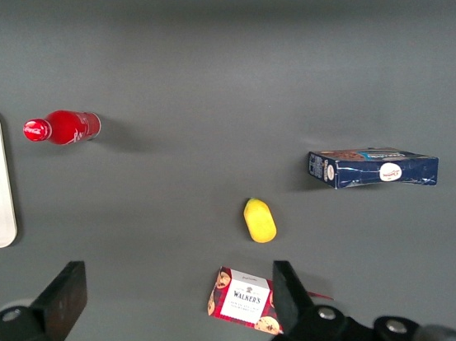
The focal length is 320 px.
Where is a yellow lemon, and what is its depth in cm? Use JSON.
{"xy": [260, 220], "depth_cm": 54.3}
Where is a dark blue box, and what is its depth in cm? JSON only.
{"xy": [371, 169], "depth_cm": 44.4}
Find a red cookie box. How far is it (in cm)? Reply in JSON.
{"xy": [246, 299], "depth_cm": 56.9}
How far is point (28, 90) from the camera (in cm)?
56.9
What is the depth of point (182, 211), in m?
0.592
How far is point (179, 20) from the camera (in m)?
0.555
